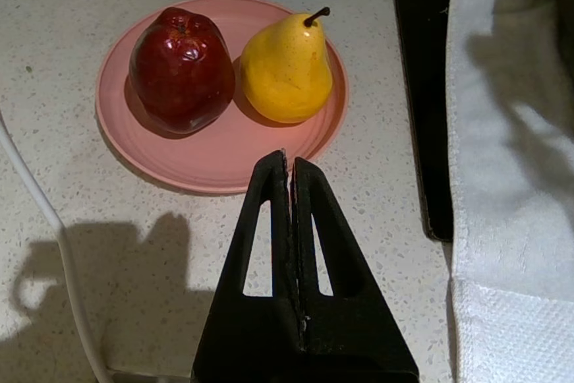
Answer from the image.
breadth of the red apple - 2.6 inches
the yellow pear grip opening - 2.5 inches
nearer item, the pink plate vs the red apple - the red apple
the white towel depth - 12.4 inches
